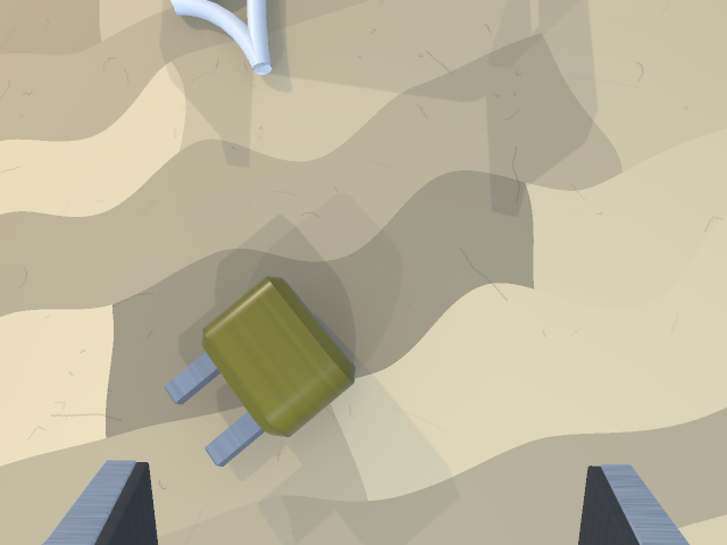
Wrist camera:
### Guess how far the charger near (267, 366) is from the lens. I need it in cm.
Approximately 19.4cm.

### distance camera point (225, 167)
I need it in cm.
It's 24.3cm away.

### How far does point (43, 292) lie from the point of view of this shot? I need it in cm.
Close to 24.1cm.

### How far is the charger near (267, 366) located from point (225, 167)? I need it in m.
I get 0.079m.

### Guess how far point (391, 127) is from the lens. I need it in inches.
9.2in, roughly.

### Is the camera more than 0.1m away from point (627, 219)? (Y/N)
Y

